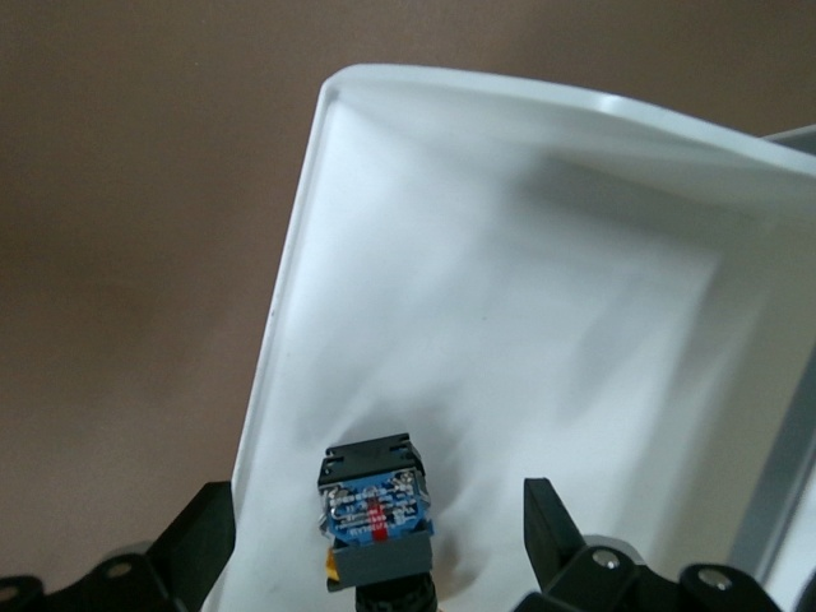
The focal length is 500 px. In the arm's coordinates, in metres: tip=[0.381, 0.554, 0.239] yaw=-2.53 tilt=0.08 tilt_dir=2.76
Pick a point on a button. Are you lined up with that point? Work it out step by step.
Button: pixel (376, 509)
Where the gripper would land: (378, 468)
Gap right in the image ~ -0.001 m
Gap up in the image ~ -0.012 m
Image right, in the arm's axes = (cos(yaw), sin(yaw)) = (cos(-2.53), sin(-2.53)) = (-0.819, -0.574)
Image up, in the arm's axes = (-sin(yaw), cos(yaw)) = (0.574, -0.819)
Move = gap right * image right + gap up * image up = -0.001 * (-0.819, -0.574) + (-0.012) * (0.574, -0.819) = (-0.006, 0.010) m
Goal = tip + move = (0.381, 0.554) + (-0.006, 0.010) = (0.375, 0.564) m
Length of the move = sqrt((-0.006)**2 + 0.010**2) = 0.012 m
Lined up (within 0.02 m)? 0.012 < 0.02, so yes
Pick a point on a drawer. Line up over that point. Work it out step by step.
Drawer: pixel (511, 281)
Where the gripper would land: (378, 468)
Gap right in the image ~ 0.053 m
Gap up in the image ~ 0.063 m
Image right, in the arm's axes = (cos(yaw), sin(yaw)) = (cos(-2.53), sin(-2.53)) = (-0.819, -0.574)
Image up, in the arm's axes = (-sin(yaw), cos(yaw)) = (0.574, -0.819)
Move = gap right * image right + gap up * image up = 0.053 * (-0.819, -0.574) + 0.063 * (0.574, -0.819) = (-0.007, -0.082) m
Goal = tip + move = (0.381, 0.554) + (-0.007, -0.082) = (0.374, 0.472) m
Length of the move = sqrt((-0.007)**2 + (-0.082)**2) = 0.082 m
Lined up before the move (within 0.02 m)? 0.082 >= 0.02, so no
